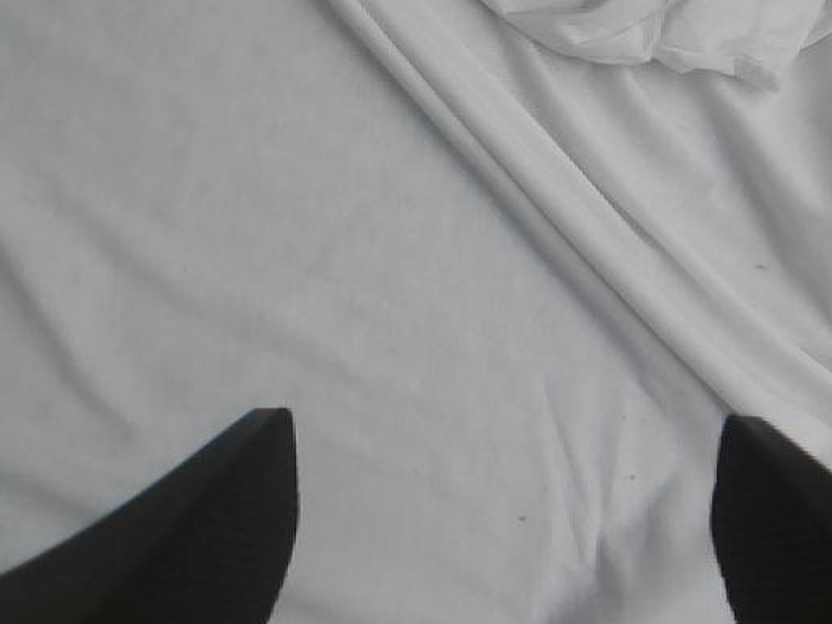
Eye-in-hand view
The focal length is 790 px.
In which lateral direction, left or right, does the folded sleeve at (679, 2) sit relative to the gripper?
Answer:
right
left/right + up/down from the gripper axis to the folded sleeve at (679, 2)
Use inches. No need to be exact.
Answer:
right by 3 inches, then up by 2 inches
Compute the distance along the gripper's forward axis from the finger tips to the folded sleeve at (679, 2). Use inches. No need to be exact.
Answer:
around 11 inches
